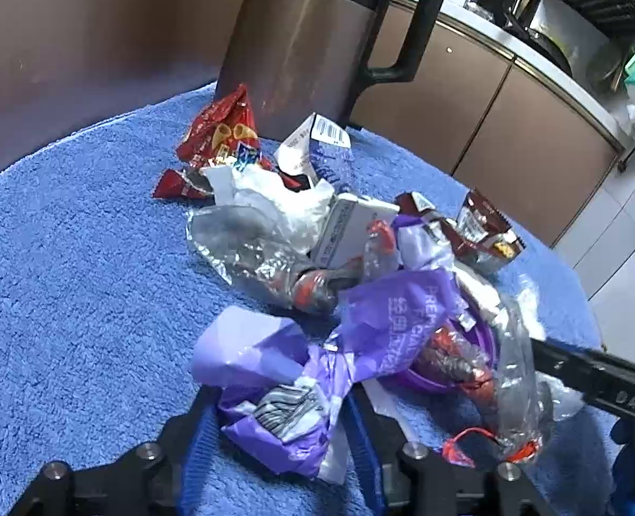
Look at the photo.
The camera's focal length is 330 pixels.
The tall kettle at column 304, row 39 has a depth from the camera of 25.3 centimetres.
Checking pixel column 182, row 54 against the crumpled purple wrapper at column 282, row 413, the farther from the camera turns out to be pixel column 182, row 54.
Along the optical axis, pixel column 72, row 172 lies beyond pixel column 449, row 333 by 4.1 centimetres.
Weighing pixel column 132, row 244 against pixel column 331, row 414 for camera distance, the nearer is pixel column 331, row 414.
